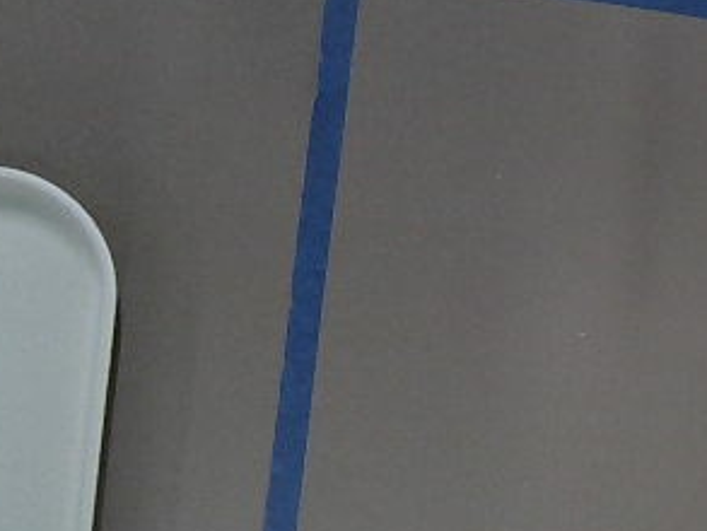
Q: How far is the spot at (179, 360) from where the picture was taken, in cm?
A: approx. 33.9 cm
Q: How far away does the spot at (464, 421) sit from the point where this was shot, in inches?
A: approx. 13.5 in
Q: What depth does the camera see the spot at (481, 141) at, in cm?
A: approx. 34.4 cm
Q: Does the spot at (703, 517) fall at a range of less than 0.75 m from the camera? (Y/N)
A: Y
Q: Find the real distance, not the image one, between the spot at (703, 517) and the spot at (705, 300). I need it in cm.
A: approx. 7.0 cm
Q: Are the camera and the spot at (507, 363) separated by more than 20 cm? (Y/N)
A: Y
